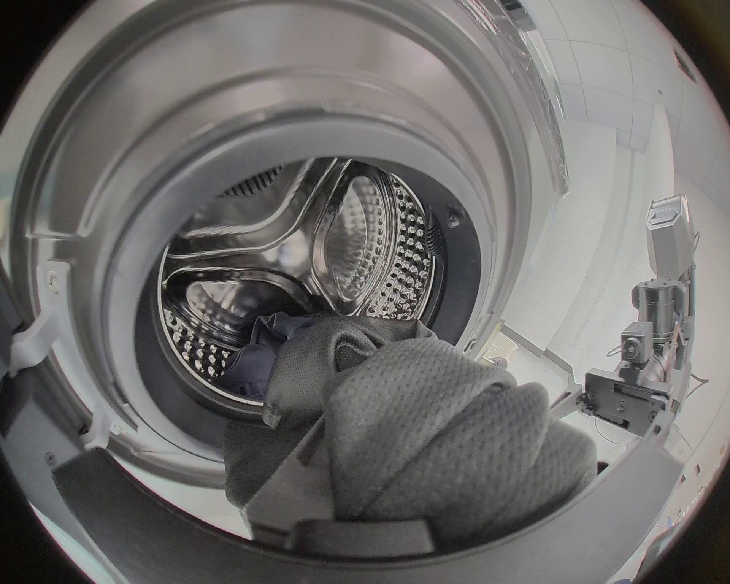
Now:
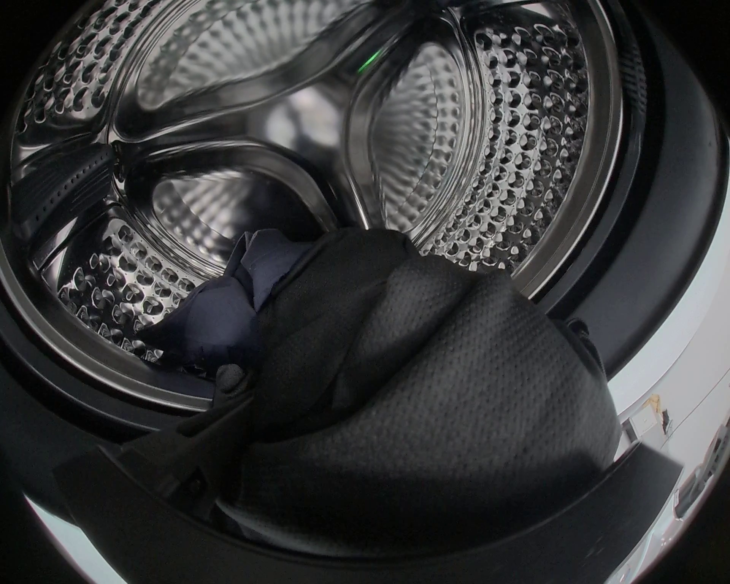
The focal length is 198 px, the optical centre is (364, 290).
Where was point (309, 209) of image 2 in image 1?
[291, 296]
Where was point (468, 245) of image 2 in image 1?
[393, 304]
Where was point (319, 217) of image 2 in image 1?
[299, 300]
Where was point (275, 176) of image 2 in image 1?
[270, 282]
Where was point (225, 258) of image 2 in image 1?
[238, 329]
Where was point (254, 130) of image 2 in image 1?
[258, 258]
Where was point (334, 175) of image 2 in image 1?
[306, 278]
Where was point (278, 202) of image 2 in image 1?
[274, 296]
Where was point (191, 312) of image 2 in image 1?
[240, 366]
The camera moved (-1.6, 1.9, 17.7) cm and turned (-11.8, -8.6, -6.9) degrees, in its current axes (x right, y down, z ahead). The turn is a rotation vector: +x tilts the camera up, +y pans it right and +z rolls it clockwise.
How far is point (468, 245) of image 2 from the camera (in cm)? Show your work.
Same point in image 1: (393, 304)
Lens distortion: too large to triangulate
Depth ≈ 27.1 cm
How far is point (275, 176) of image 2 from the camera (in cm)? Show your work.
Same point in image 1: (270, 282)
Lens distortion: too large to triangulate
Depth ≈ 18.9 cm
